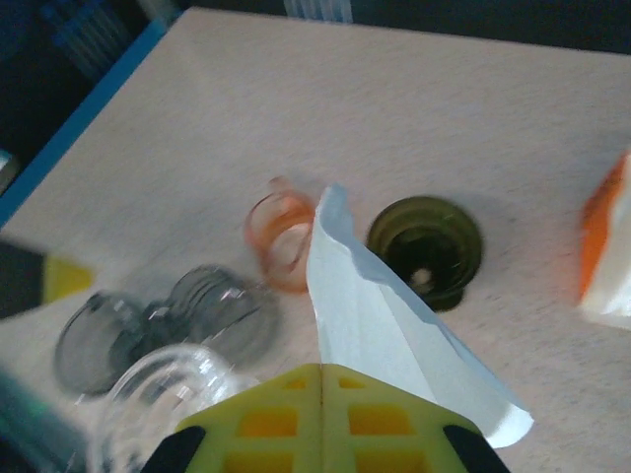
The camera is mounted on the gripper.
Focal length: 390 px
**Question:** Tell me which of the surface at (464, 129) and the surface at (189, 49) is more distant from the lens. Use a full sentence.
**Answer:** Between the surface at (464, 129) and the surface at (189, 49), the one lying at greater depth is the surface at (189, 49).

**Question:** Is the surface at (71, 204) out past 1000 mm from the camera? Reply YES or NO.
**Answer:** NO.

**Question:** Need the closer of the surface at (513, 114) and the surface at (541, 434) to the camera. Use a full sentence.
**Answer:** Of the surface at (541, 434) and the surface at (513, 114), the one nearer the lens is the surface at (541, 434).

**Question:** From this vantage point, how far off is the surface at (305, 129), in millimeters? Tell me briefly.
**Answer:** The surface at (305, 129) is at a depth of 565 mm.

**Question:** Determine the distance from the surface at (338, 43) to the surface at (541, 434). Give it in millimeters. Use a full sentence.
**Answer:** The estimated distance from the surface at (541, 434) to the surface at (338, 43) is 600 mm.

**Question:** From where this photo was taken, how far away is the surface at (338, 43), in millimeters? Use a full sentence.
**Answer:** In camera coordinates, the surface at (338, 43) has a depth of 633 mm.

